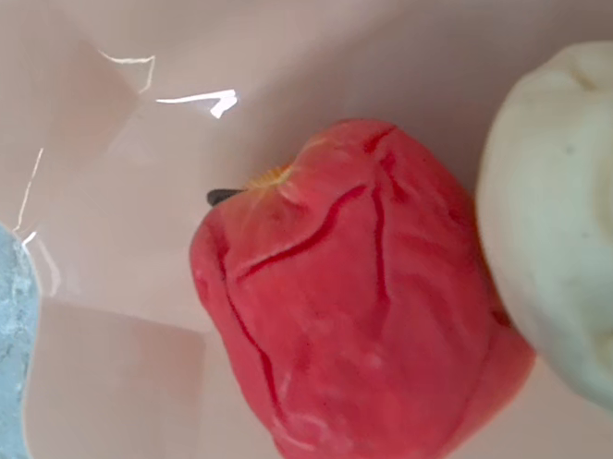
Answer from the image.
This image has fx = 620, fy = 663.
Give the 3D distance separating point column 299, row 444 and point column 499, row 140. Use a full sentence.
Going straight from point column 299, row 444 to point column 499, row 140 covers 6.7 cm.
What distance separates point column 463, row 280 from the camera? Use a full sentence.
The image puts point column 463, row 280 at a depth of 12.9 cm.
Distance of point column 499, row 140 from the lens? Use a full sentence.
The camera depth at point column 499, row 140 is 11.8 cm.
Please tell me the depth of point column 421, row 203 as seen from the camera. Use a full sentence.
The camera's distance to point column 421, row 203 comes out to 12.8 cm.
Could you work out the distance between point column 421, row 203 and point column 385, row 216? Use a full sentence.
The distance from point column 421, row 203 to point column 385, row 216 is 0.8 cm.
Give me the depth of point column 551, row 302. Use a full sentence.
The camera sees point column 551, row 302 at a depth of 11.4 cm.
